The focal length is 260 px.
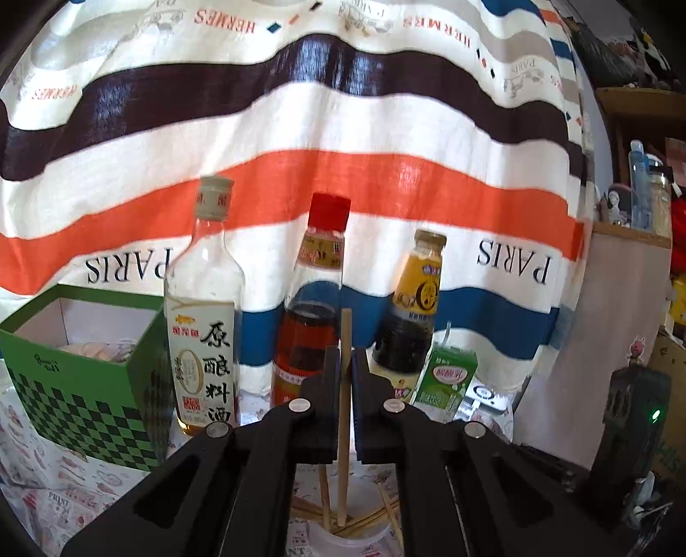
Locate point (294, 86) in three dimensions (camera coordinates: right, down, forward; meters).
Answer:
(-0.041, -0.174, 0.177)

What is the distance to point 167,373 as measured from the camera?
0.695 ft

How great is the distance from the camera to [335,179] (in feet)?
0.808

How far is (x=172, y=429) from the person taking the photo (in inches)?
8.12

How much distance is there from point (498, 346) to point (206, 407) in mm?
338

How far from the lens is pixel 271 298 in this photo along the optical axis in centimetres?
23.5

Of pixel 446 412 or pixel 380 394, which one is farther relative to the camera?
pixel 446 412

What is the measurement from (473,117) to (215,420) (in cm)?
42.9

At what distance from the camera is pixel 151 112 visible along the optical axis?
0.143 meters

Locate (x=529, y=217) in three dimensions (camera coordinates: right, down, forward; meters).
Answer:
(0.223, -0.082, 0.247)

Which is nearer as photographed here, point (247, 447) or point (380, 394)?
point (247, 447)

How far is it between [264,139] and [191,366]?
205mm

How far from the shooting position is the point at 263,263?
0.223 meters

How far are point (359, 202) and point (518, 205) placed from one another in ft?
0.670

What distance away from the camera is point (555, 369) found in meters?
0.305

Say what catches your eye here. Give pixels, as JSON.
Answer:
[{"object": "wooden chopstick", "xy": [344, 411]}, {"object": "clear plastic cup", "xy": [341, 543]}, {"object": "green checked box", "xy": [81, 364]}, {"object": "clear cooking wine", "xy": [203, 317]}]

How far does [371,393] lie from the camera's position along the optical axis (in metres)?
0.085

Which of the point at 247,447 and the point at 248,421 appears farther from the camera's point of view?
the point at 248,421
